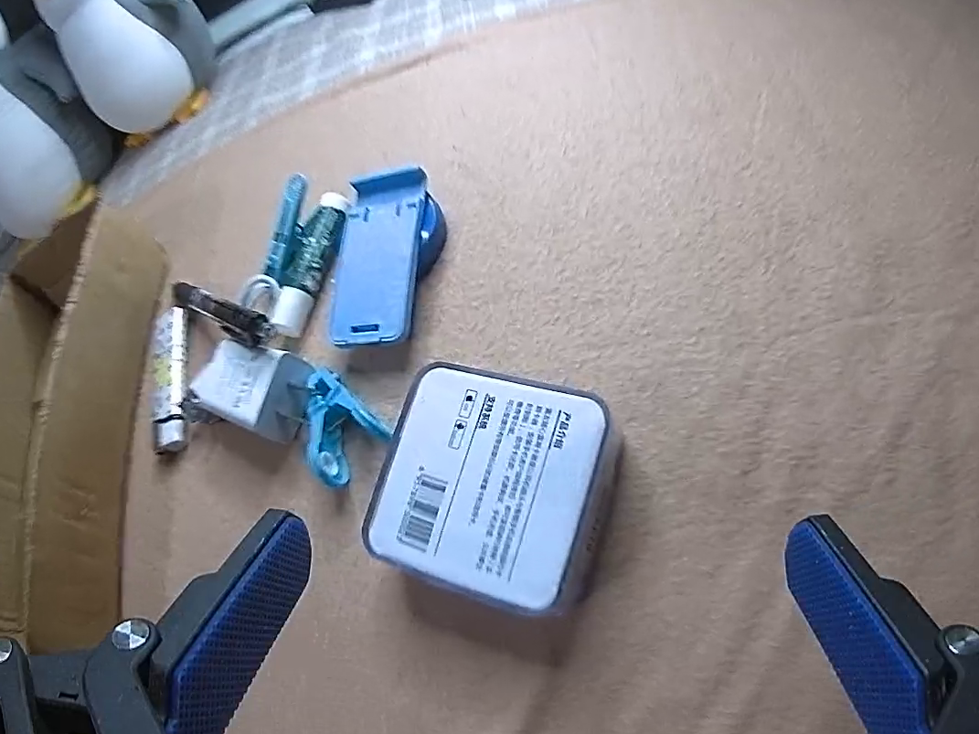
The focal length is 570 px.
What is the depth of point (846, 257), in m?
0.19
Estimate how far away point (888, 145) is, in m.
0.20
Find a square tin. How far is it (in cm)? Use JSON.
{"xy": [488, 482], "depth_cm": 16.7}
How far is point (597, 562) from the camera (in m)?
0.17
